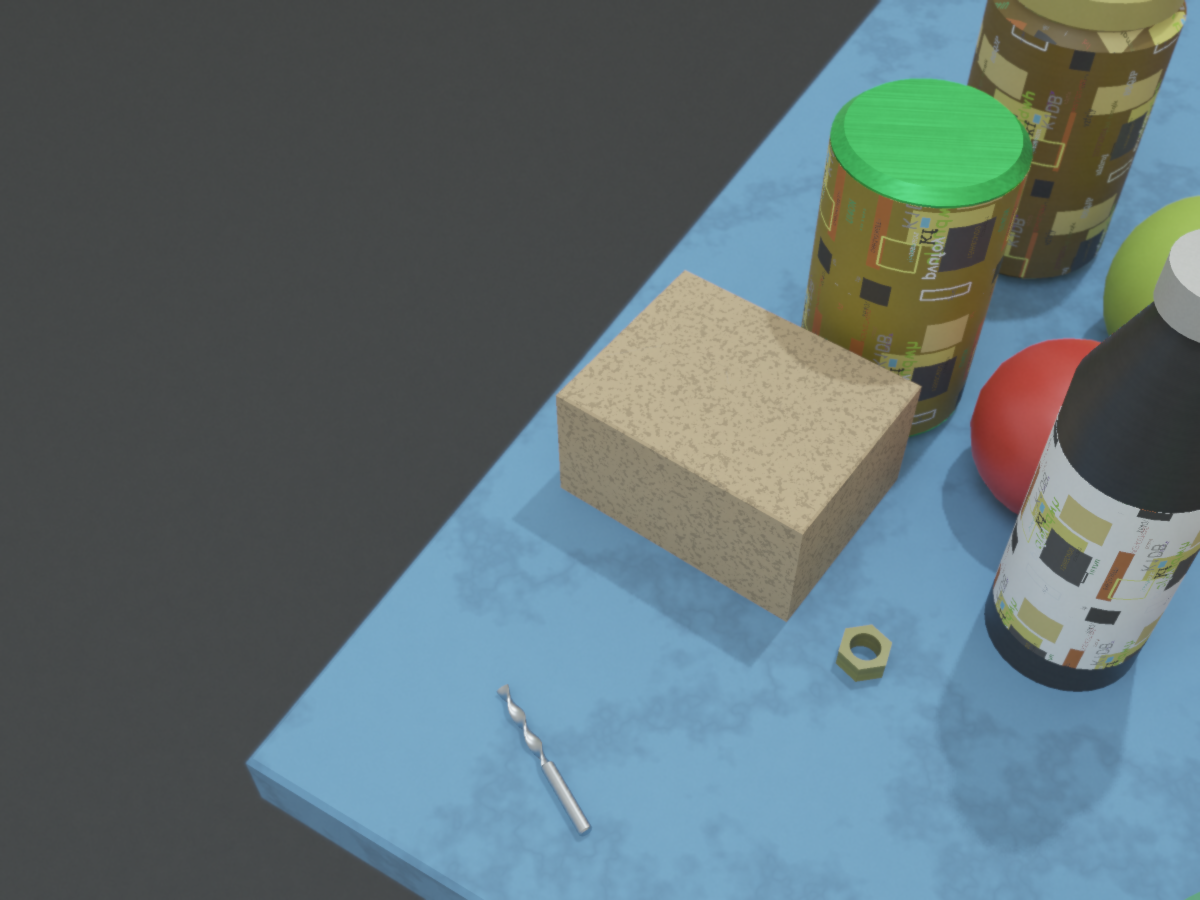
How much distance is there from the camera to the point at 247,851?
3.967ft

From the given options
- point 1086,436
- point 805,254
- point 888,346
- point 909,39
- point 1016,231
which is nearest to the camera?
point 1086,436

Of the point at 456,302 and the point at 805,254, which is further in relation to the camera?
the point at 456,302

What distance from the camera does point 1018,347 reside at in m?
0.544

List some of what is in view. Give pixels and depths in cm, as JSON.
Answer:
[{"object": "nut", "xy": [865, 640], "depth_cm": 45.2}]

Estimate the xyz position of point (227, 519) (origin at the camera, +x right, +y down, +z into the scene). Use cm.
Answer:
(-40.3, 7.5, 144.7)

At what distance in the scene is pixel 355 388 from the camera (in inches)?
61.69

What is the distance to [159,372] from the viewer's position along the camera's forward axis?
1.586 metres

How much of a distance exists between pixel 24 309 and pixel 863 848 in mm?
1507

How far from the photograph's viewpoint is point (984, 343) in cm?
54.5

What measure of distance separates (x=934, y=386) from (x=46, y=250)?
4.957 feet

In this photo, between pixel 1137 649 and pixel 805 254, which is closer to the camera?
pixel 1137 649

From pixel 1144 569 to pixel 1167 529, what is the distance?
2.0 centimetres

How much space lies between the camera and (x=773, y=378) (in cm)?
46.2

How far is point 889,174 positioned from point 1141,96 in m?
0.139

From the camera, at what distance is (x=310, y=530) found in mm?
1437

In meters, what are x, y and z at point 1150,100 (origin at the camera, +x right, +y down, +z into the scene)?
(0.208, -0.132, 0.505)

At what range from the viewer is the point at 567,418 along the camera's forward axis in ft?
1.524
